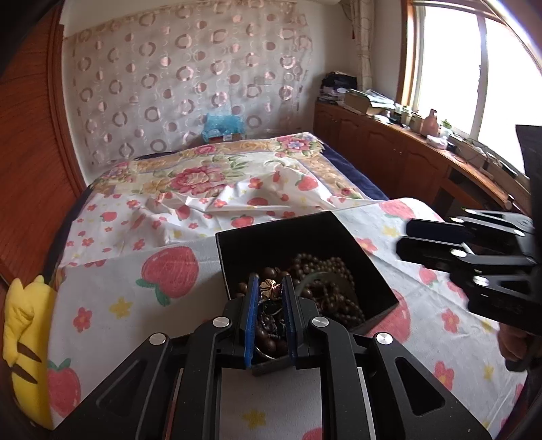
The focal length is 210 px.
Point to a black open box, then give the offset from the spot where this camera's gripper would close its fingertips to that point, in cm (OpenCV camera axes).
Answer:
[339, 233], offset (7.3, -3.1, 8.2)

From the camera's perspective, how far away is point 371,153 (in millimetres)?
1427

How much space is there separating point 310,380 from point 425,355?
132 mm

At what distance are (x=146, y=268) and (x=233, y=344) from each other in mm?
209

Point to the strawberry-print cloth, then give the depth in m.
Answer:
(119, 298), 0.189 m

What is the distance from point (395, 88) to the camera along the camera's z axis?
1.306m

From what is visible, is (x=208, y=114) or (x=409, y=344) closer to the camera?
(x=409, y=344)

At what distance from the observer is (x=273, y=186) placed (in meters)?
0.843

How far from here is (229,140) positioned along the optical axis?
163.9 centimetres

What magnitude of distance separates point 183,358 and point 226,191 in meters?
0.791

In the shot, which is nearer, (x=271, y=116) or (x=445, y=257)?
(x=445, y=257)

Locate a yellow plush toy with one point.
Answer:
[23,338]

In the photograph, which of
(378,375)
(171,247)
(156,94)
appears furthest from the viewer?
(156,94)

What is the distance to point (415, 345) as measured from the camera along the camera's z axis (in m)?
0.158

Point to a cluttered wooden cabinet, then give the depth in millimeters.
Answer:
(422,153), 995 millimeters

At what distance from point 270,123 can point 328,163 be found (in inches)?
42.59

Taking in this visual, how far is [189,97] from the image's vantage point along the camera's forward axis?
1.470m

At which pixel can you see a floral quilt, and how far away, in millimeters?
(210,173), 986 millimeters

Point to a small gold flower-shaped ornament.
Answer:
(269, 287)

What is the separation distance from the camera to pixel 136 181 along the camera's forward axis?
2.986ft

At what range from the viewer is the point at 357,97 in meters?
1.355

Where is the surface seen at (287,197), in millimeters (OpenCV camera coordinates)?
(65, -125, 785)

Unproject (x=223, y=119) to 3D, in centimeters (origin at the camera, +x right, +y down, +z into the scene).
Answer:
(-43.8, -102.2, 170.2)
